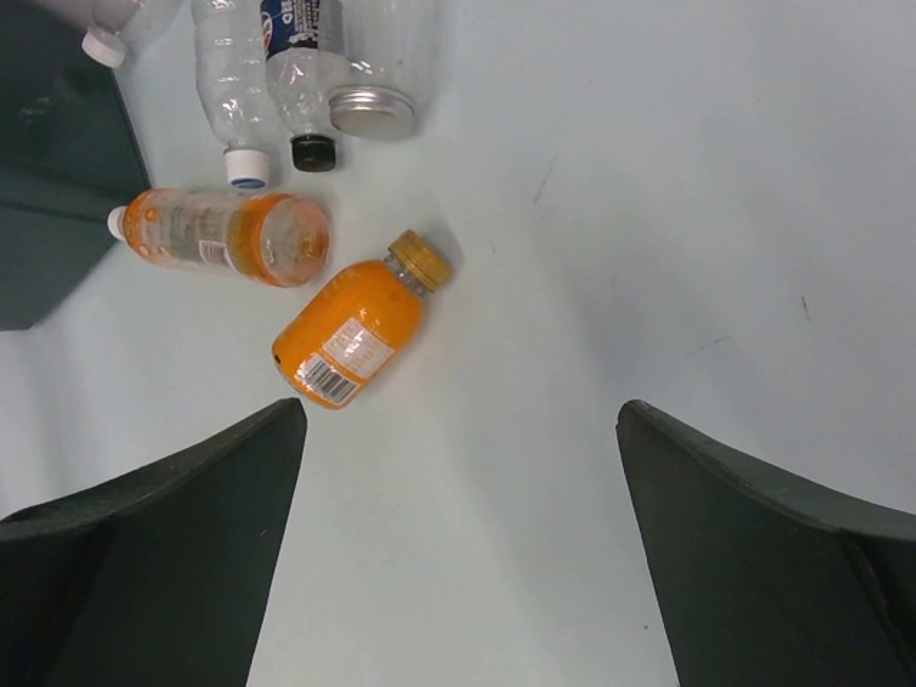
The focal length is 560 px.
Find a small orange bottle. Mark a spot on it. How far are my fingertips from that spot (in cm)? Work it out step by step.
Where the fingertips would meet: at (460, 411), depth ≈ 14.9 cm
Small orange bottle: at (364, 318), depth ≈ 32.8 cm
Forward = object depth - fingertip depth = 32.8 - 14.9 = 17.9 cm
Right of the fingertips ≈ -5.7 cm
Down from the fingertips ≈ -3.4 cm
Distance = √(forward² + right² + down²) = √(17.9² + (-5.7)² + (-3.4)²) = 19.1 cm
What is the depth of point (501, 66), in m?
0.348
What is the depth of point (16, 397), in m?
0.647
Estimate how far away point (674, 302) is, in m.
0.300
